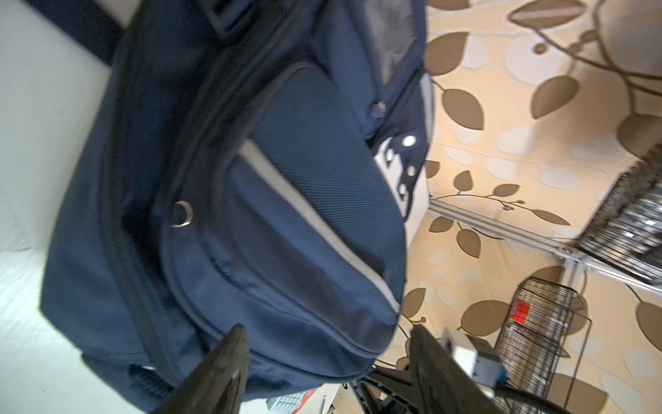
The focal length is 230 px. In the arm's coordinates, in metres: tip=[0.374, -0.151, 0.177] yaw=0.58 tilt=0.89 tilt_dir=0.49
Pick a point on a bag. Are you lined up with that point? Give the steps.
Bag: pixel (176, 214)
Where the gripper would land if it went straight down: (240, 266)
Gap right in the image ≈ -0.013 m
Gap up in the image ≈ 0.026 m
Image right, in the arm's axes = (cos(yaw), sin(yaw)) = (cos(0.58), sin(0.58)) = (0.836, 0.548)
Image up, in the arm's axes = (-sin(yaw), cos(yaw)) = (-0.548, 0.836)
Move = gap right × image right + gap up × image up = -0.013 × (0.836, 0.548) + 0.026 × (-0.548, 0.836) = (-0.025, 0.015) m
Target = tip + move = (0.374, -0.151) + (-0.025, 0.015) = (0.349, -0.136) m
Length of the move = √((-0.025)² + 0.015²) = 0.029 m
Lined up (within 0.02 m)? 0.029 ≥ 0.02, so no
